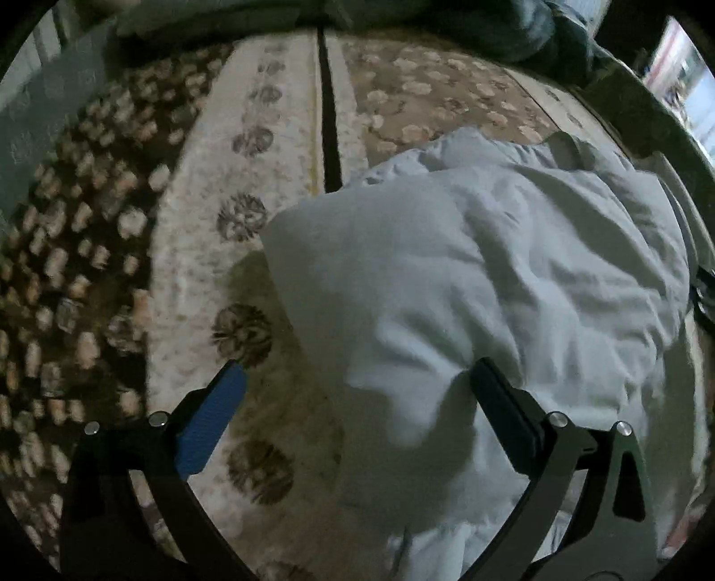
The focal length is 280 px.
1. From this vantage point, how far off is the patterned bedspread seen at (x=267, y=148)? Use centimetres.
Approx. 24.9cm
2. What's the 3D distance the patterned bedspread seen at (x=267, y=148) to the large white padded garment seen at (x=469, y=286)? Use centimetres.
Approx. 24.0cm
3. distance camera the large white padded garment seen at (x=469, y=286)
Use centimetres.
Approx. 11.6cm
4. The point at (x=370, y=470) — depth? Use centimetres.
Approx. 10.4cm
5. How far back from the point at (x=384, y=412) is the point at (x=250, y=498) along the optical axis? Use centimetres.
Approx. 2.8cm
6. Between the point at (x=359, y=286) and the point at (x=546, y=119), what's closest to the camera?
The point at (x=359, y=286)
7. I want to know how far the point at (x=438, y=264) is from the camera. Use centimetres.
Approx. 12.0cm
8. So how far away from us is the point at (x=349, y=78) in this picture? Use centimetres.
Approx. 31.6cm
